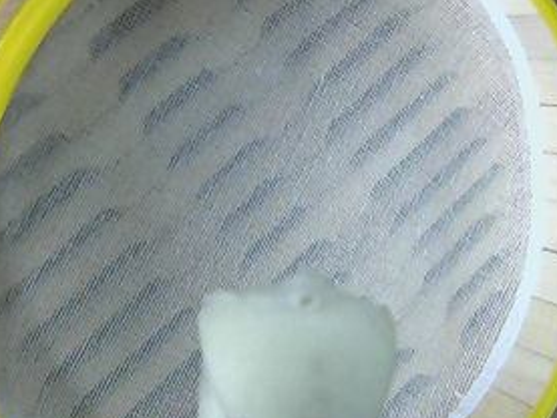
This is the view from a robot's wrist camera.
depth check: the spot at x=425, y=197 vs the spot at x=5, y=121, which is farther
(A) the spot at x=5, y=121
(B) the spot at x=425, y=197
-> B
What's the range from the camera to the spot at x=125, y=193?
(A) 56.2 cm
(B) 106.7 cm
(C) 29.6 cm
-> C
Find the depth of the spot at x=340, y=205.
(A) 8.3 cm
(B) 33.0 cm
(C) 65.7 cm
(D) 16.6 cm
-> B
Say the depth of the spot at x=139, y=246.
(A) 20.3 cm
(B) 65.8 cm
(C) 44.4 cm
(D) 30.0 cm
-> D
